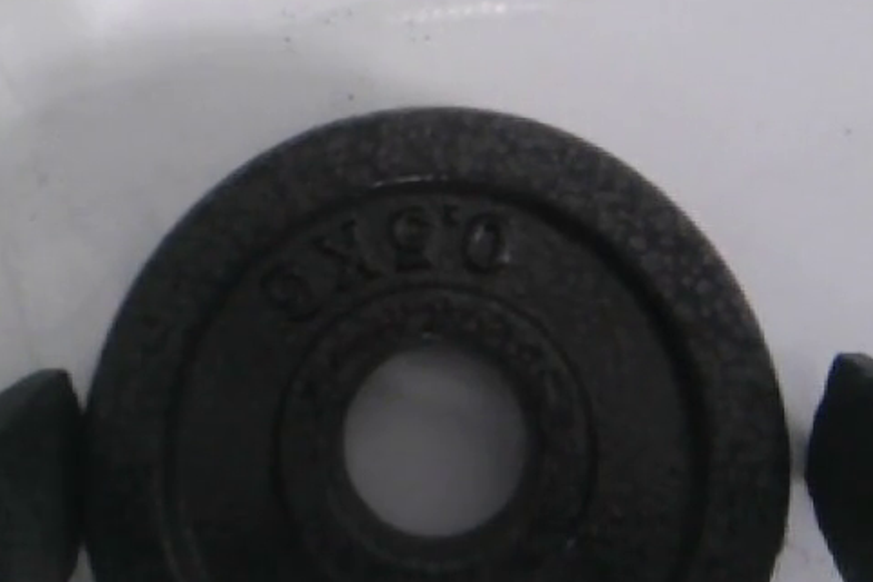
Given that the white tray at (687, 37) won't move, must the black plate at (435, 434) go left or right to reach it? right
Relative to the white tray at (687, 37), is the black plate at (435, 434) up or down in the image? down
